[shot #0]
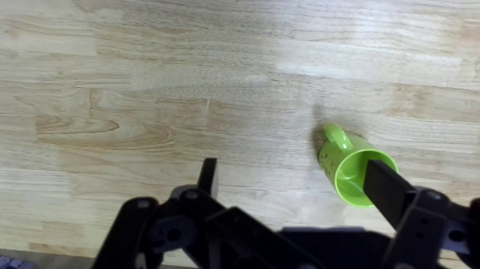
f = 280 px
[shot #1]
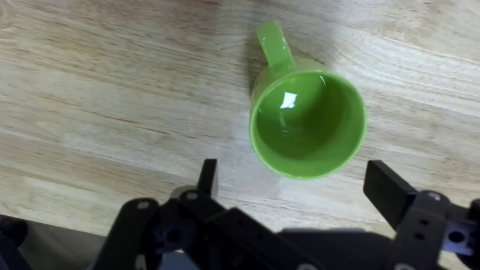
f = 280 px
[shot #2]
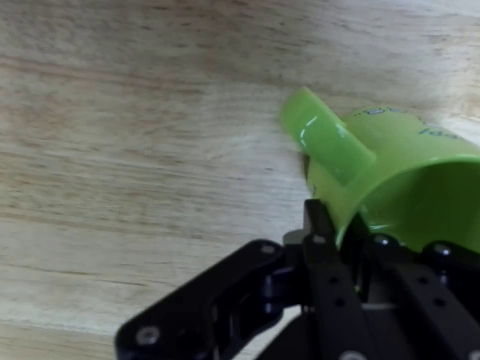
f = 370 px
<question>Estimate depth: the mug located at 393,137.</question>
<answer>Roughly 0.148 m from the viewpoint.</answer>
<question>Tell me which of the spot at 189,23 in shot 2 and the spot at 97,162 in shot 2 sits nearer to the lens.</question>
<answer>Should be the spot at 189,23 in shot 2.</answer>
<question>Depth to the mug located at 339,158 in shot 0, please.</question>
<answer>0.376 m.</answer>
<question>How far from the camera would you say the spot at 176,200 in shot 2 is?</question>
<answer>The spot at 176,200 in shot 2 sits about 0.243 m away.</answer>
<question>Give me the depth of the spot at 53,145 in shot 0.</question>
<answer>About 0.479 m.</answer>
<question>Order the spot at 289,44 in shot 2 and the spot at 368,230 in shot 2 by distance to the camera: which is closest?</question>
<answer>Pretty sure it's the spot at 368,230 in shot 2.</answer>
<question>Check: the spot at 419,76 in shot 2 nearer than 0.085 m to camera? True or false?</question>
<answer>false</answer>
